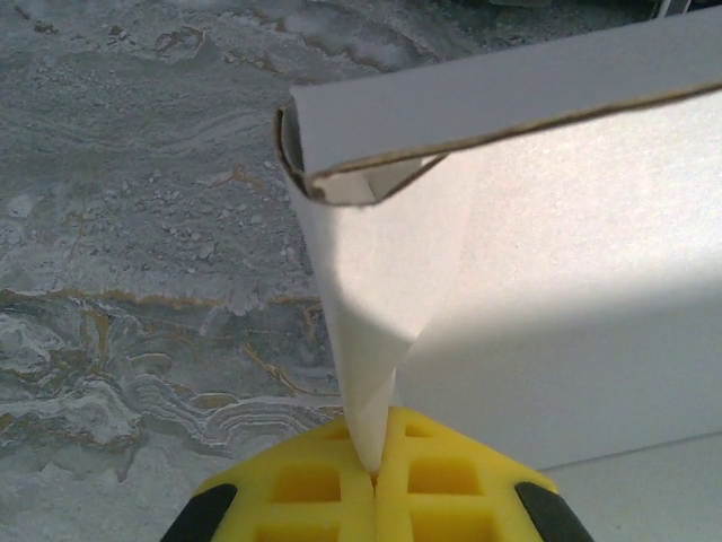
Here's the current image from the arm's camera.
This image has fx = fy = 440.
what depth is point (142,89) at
7.3 in
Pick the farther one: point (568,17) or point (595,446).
point (568,17)
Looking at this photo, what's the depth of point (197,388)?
6.3 in
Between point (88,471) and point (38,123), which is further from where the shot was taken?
point (38,123)
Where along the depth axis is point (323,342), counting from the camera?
6.3 in
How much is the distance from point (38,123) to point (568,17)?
8.8 in
